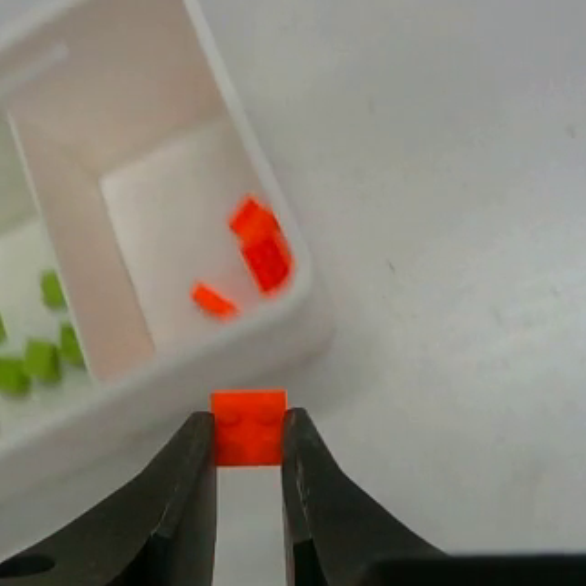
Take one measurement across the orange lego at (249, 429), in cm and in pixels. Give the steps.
True size ≈ 1.5 cm
Endpoints: (249, 390), (249, 464)
Size in pixels = 464 − 390 = 74 px
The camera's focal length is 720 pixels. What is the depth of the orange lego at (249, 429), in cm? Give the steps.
Depth = focal length × true size ÷ size in pixels = 720 × 1.5 ÷ 74 = 14.6 cm
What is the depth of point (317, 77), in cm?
32.1
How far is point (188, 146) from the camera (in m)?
0.33
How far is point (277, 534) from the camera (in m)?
0.29
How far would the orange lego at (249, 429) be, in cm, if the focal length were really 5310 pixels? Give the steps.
Depth = focal length × true size ÷ size in pixels = 5310 × 1.5 ÷ 74 = 107.6 cm
